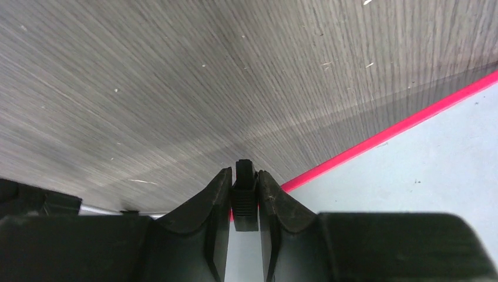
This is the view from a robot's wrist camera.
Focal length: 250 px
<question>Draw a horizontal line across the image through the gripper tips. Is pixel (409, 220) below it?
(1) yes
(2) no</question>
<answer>1</answer>
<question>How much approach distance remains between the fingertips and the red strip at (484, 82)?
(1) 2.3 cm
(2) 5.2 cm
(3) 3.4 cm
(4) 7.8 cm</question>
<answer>3</answer>
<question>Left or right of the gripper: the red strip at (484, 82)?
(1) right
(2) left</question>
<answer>1</answer>
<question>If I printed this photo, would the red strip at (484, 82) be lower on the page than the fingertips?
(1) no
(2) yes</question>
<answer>1</answer>
